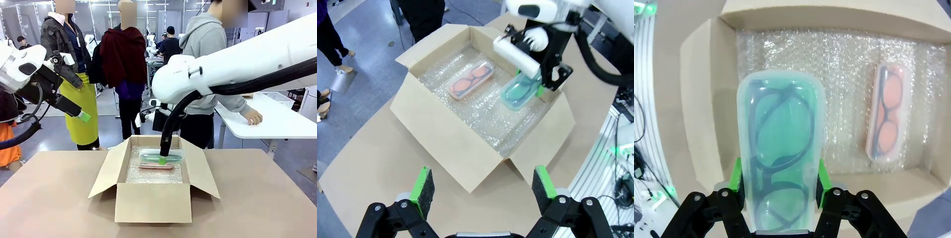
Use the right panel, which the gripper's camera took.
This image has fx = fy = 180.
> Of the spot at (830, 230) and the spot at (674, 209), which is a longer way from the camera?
Between the spot at (830, 230) and the spot at (674, 209), the greater distance from the camera belongs to the spot at (674, 209).
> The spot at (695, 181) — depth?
The spot at (695, 181) has a depth from the camera of 12.8 inches.
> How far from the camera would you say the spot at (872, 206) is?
The spot at (872, 206) has a depth from the camera of 3.4 inches.
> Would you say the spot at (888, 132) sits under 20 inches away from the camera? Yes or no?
yes
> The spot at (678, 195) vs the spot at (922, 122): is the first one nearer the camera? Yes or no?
no
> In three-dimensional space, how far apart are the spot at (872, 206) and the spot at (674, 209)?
distance from the spot at (872, 206) to the spot at (674, 209) is roughly 27.4 inches
